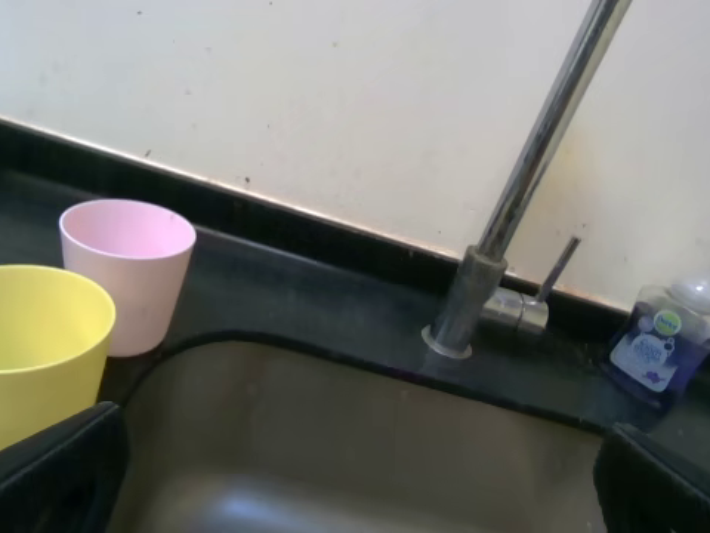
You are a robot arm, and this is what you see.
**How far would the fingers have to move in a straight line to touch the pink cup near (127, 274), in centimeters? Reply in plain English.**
The distance separating the pink cup near (127, 274) from the fingertips is 22.1 centimeters.

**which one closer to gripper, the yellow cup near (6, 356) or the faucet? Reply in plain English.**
In the comparison of the yellow cup near (6, 356) and the faucet, the gripper's nearest is the yellow cup.

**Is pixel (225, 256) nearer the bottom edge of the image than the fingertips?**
No.

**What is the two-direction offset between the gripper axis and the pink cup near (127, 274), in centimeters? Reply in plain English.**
Aligning the claw with the pink cup near (127, 274) in gripper coordinates takes 13.5 centimeters to the left and 5.4 centimeters down.

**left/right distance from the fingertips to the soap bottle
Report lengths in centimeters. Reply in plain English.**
The lateral offset of the soap bottle from the gripper fingertips is 26.0 centimeters to the right.

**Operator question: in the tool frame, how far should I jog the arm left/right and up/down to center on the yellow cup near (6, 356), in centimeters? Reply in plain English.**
To line the gripper up with the yellow cup near (6, 356) in its own frame, it should move 17.6 centimeters to the left and 7.2 centimeters down.

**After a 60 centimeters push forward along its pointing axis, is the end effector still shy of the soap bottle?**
no

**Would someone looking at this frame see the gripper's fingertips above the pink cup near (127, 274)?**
No.

